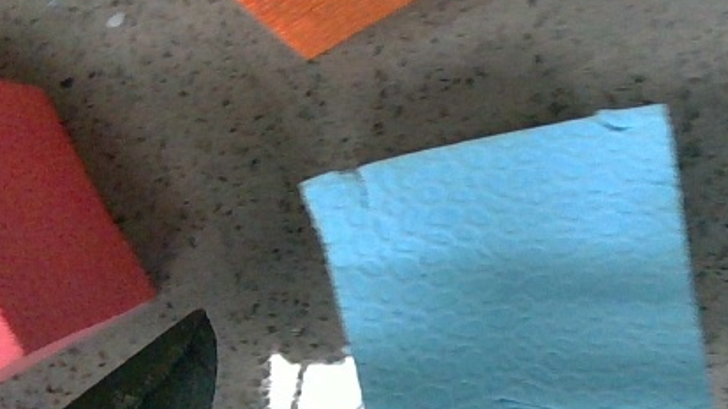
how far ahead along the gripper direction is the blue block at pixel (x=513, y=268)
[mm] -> 14
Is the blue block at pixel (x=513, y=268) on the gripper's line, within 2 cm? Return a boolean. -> true
